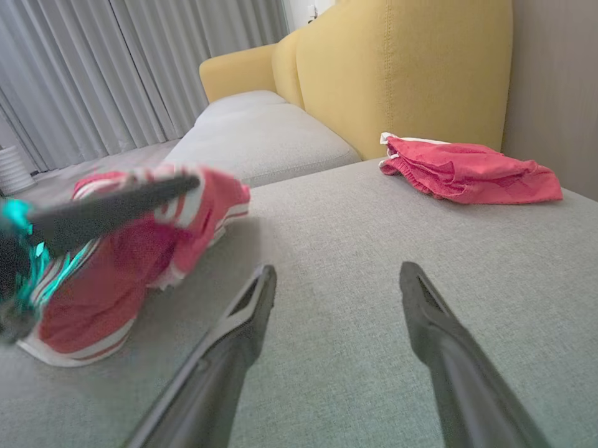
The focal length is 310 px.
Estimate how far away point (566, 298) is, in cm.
22.3
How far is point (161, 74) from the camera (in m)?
3.136
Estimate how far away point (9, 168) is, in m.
2.523
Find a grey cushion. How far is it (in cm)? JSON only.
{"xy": [240, 142], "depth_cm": 86.3}
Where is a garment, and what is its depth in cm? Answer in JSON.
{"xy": [459, 172], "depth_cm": 31.3}
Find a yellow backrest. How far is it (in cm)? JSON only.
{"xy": [403, 60], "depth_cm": 59.2}
